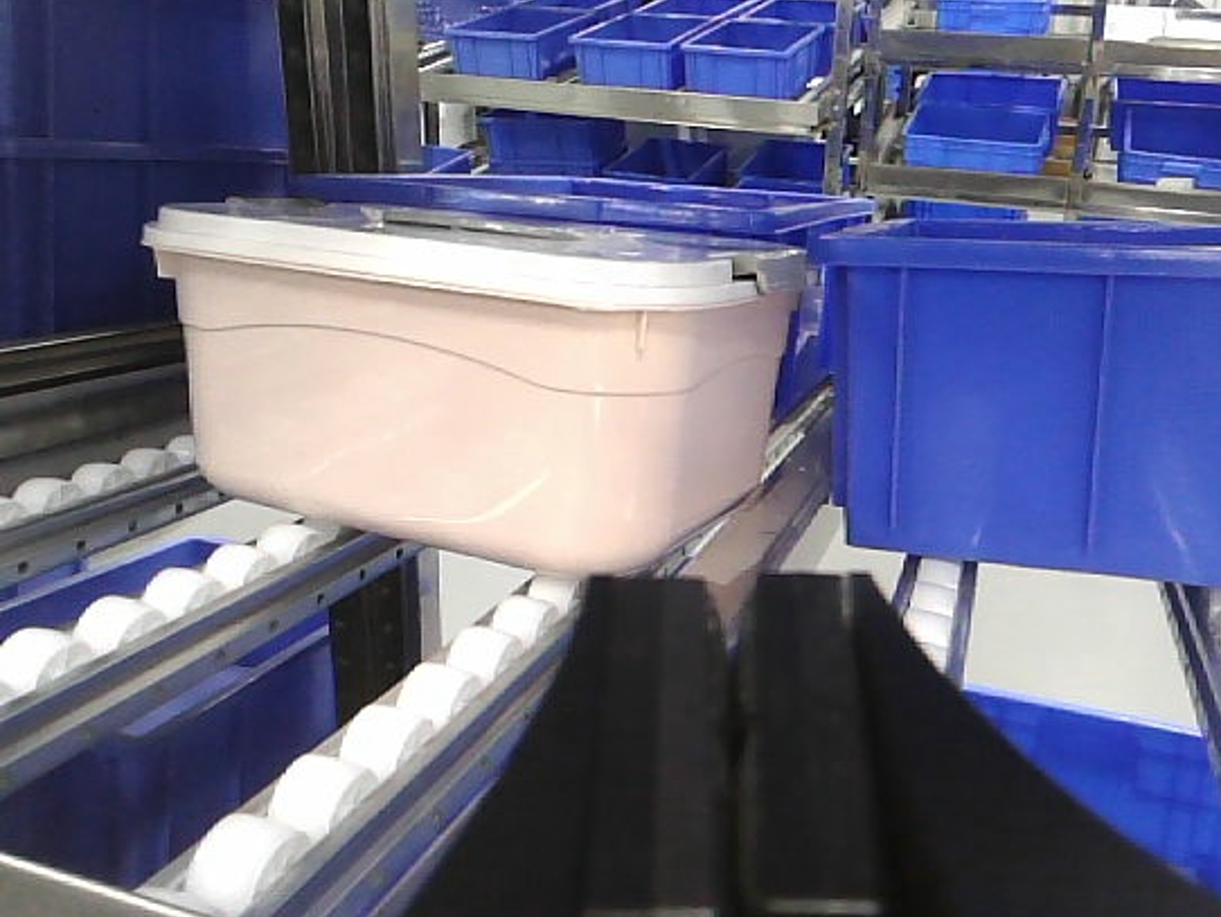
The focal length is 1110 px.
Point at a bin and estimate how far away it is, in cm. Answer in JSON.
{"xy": [462, 386], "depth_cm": 50.6}
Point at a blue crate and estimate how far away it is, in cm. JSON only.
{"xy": [1127, 408], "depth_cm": 55.8}
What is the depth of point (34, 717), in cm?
41.3
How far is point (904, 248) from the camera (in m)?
0.561
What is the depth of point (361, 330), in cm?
52.1
